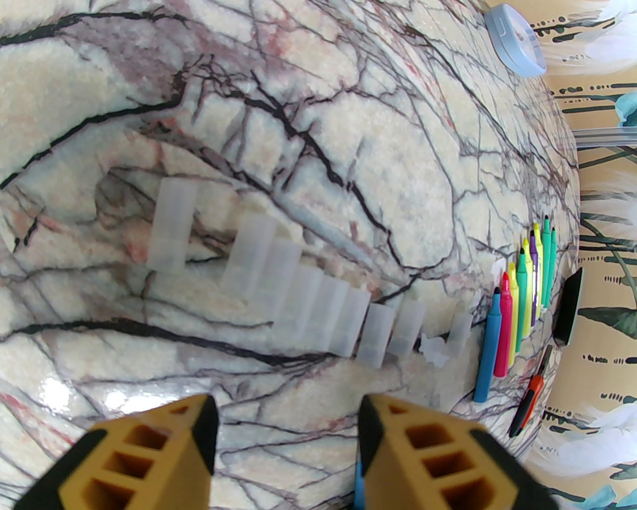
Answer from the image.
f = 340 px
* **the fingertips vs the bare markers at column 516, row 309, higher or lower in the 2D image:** lower
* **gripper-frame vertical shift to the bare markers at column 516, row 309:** down by 9.9 centimetres
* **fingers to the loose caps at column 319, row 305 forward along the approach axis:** 7.0 centimetres
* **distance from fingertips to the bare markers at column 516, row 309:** 29.8 centimetres
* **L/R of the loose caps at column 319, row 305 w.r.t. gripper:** right
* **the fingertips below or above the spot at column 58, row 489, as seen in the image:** above
